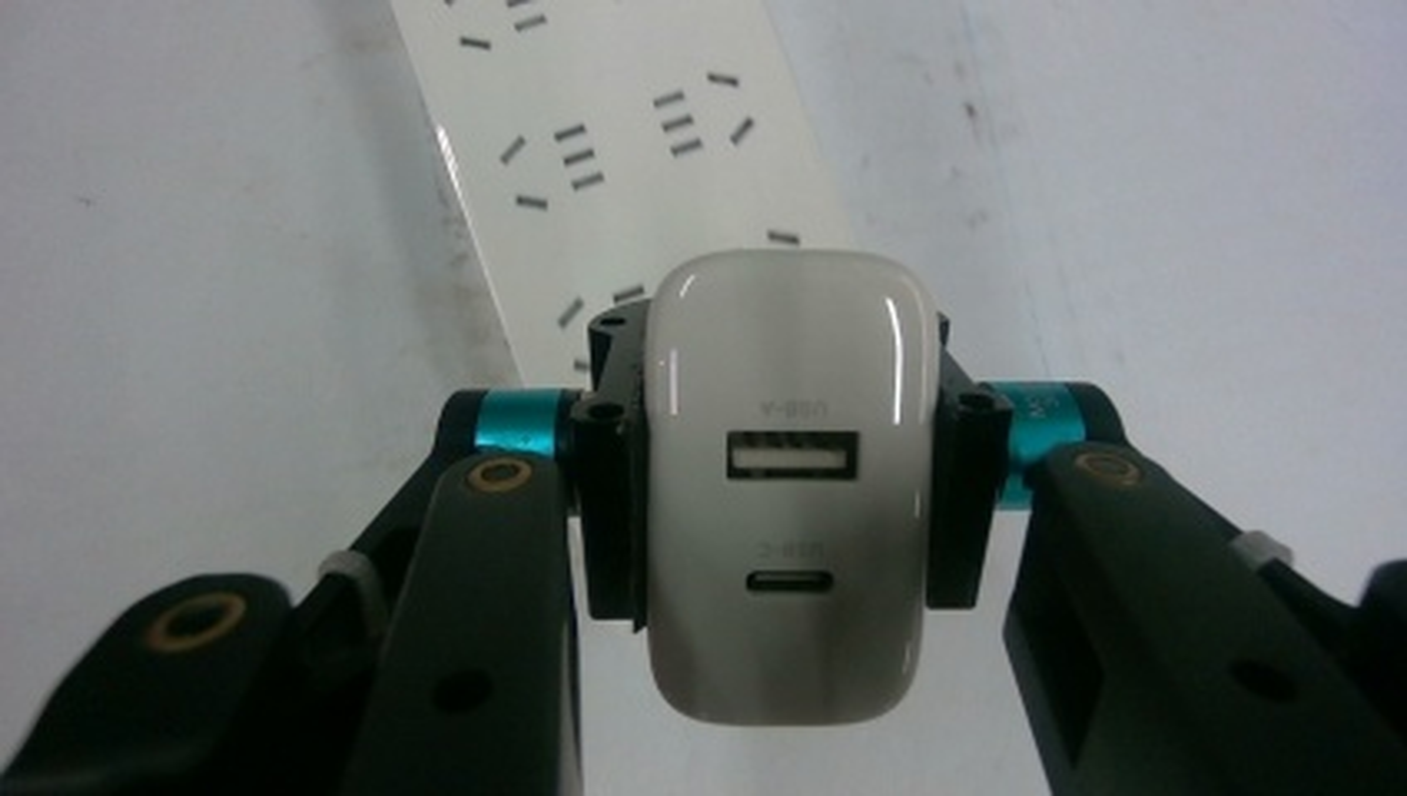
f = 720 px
[request] Pulled directly away from the camera, would the white USB charger lead the way ahead of the white power strip?
[reply] No
[request] Coming at the white USB charger from the side opposite the white power strip: is that the left or right in the camera image?
[reply] Right
[request] Suppose the image is rotated 180 degrees. Which of the white power strip or the white USB charger would end up nearer the top edge?
[reply] The white USB charger
[request] To move the view from the white USB charger over to the white power strip, should the camera pan left or right?
[reply] Left
[request] Lowering the maximum range of a depth filter until one of the white USB charger or the white power strip is dropped, which goes first?
[reply] The white power strip
[request] With y pointing up, when moving the mouse from the white power strip to the white USB charger, is the vertical offset positive or negative?
[reply] Negative
